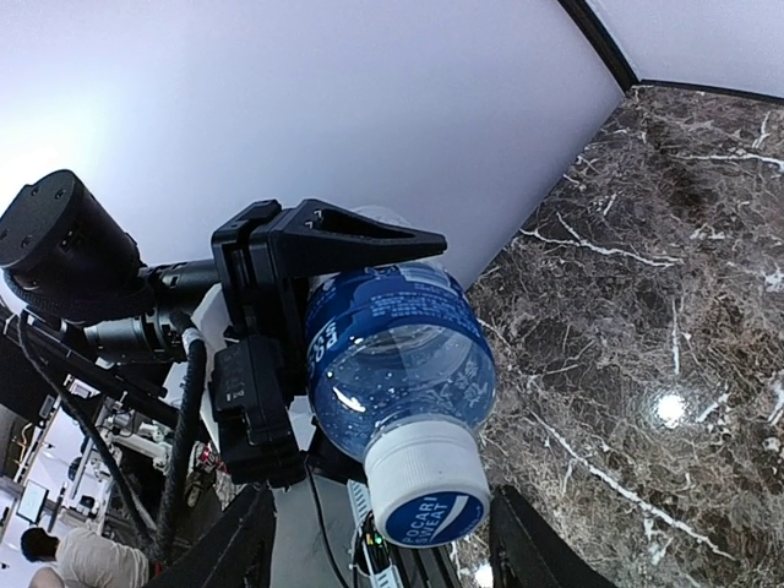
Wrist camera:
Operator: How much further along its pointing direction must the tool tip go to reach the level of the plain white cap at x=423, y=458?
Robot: about 6 millimetres
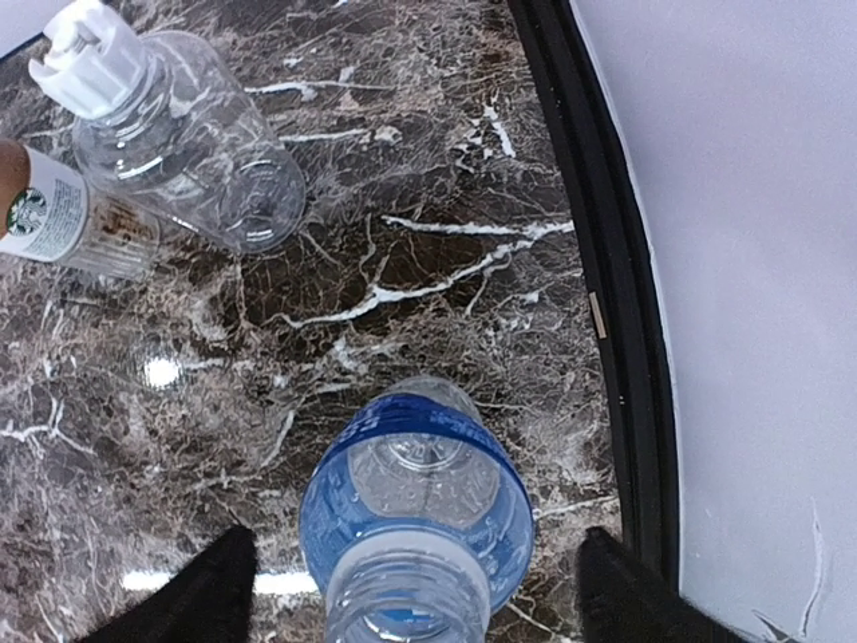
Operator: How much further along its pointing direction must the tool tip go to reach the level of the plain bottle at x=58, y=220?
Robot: about 114 millimetres
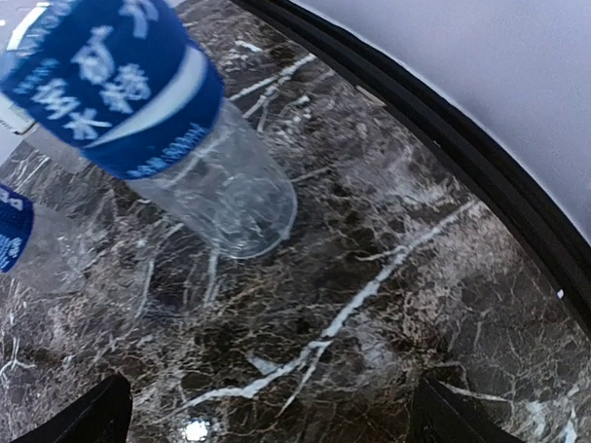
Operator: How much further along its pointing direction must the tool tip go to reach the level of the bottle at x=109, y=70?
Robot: about 27 millimetres
